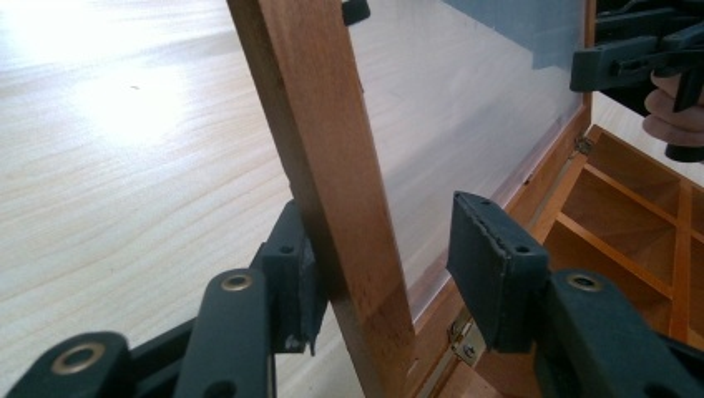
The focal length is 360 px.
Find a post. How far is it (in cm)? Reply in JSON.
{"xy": [321, 166], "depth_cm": 6.5}
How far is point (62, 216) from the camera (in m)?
0.16
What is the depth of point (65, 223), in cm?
16.1
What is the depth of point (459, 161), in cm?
12.3
